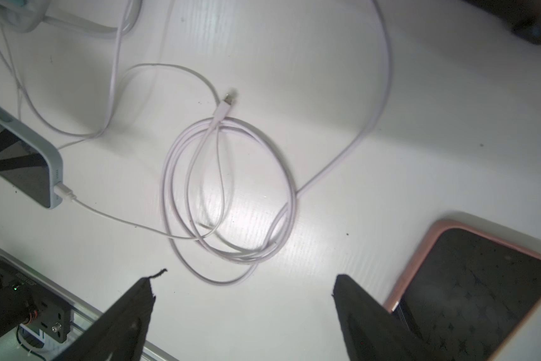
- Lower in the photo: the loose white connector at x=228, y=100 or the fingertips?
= the fingertips
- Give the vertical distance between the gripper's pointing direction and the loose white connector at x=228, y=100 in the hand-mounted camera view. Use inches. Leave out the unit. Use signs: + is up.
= 2.0
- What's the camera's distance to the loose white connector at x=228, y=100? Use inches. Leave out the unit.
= 8.1
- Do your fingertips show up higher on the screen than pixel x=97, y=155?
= no
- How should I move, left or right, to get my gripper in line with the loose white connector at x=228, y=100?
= left
